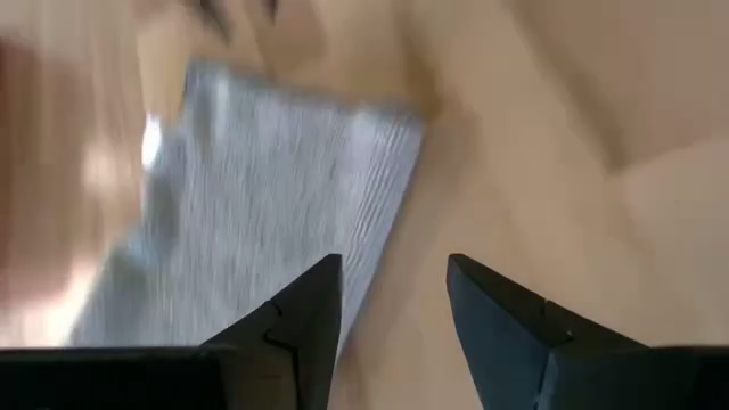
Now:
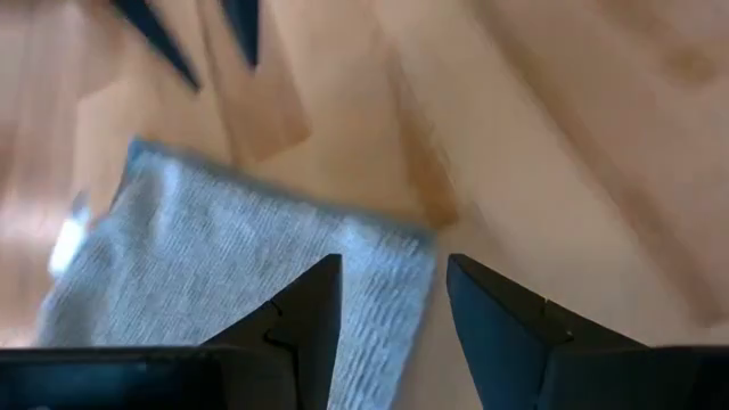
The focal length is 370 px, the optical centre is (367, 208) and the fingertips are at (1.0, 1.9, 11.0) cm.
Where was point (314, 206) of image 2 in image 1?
[332, 109]
